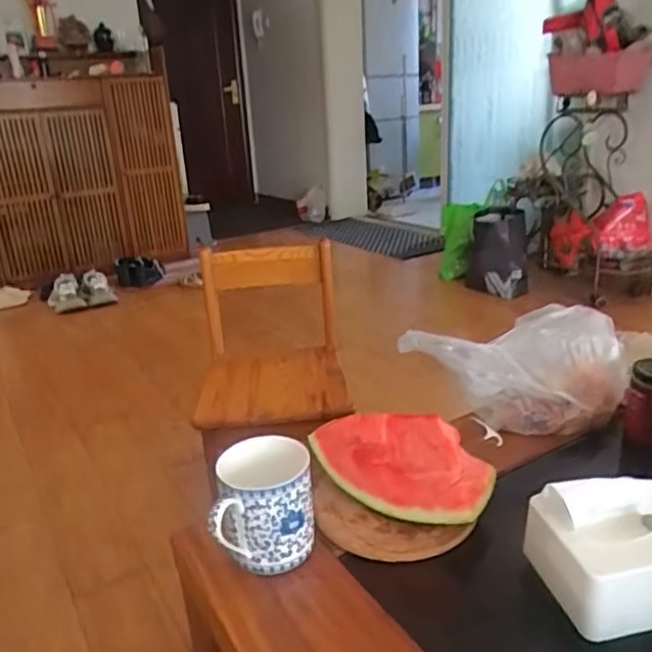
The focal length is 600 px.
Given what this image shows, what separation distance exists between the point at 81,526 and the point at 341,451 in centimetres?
94.8

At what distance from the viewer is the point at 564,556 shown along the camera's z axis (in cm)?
50.4

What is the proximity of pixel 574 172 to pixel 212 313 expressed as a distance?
6.408ft

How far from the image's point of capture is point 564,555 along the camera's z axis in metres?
0.506

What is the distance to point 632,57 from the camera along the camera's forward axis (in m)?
2.419

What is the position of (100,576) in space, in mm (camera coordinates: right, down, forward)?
(-431, 480, 1157)

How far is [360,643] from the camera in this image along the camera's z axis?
0.519 meters

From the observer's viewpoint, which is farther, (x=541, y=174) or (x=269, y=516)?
(x=541, y=174)

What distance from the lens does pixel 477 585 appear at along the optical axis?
0.621m

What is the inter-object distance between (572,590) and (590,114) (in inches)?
99.31

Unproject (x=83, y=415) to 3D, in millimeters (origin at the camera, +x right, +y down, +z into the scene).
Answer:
(-740, 273, 1843)

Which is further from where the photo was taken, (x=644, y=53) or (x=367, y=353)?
(x=644, y=53)

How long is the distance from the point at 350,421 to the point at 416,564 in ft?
0.511

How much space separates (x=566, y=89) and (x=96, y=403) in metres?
2.245

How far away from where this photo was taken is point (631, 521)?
1.792ft

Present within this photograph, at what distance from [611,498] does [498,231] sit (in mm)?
2268

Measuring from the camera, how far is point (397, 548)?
0.602 m

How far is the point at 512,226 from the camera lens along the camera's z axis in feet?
8.833

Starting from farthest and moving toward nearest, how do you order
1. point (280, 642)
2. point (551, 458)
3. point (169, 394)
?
point (169, 394)
point (551, 458)
point (280, 642)

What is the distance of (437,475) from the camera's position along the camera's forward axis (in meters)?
0.606

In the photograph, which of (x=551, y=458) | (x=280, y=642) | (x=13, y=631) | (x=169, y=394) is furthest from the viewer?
(x=169, y=394)

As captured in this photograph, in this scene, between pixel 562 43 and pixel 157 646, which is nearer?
pixel 157 646

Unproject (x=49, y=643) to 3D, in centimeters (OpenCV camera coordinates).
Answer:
(-50.7, 58.2, 110.9)
